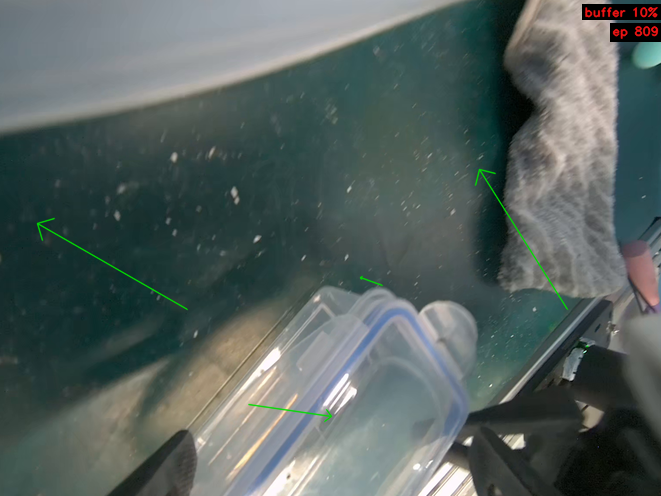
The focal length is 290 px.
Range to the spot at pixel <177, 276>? ~11.6 cm
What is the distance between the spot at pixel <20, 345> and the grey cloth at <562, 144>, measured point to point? ~28.4 cm
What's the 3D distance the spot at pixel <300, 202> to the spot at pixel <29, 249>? ~9.6 cm
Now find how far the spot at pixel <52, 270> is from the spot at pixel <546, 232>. ~27.6 cm
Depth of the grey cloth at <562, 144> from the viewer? ~19.1 cm
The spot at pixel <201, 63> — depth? ~11.2 cm
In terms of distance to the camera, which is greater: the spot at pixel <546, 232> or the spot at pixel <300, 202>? the spot at pixel <546, 232>
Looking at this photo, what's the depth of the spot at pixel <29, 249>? ~9.4 cm
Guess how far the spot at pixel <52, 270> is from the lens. ~9.7 cm
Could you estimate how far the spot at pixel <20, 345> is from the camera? ~9.5 cm
